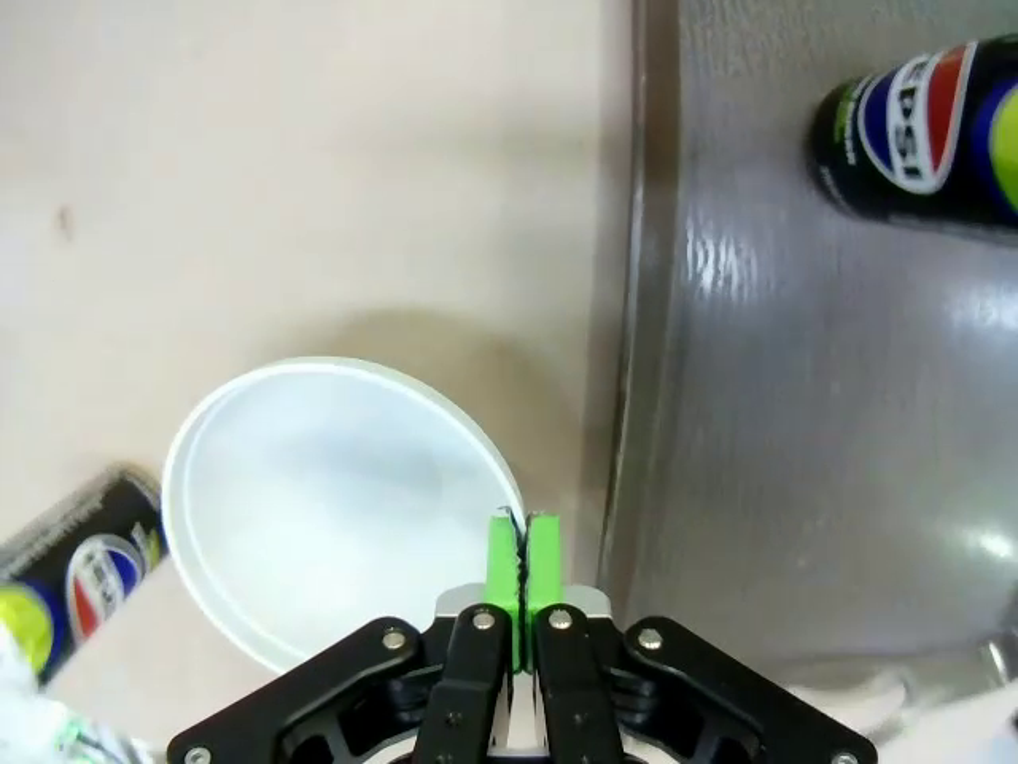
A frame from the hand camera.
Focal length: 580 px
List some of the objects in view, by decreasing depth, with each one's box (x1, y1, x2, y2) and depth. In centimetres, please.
- black pepsi can: [0, 466, 167, 684]; 15.7 cm
- black pepsi can: [810, 35, 1018, 244]; 9.6 cm

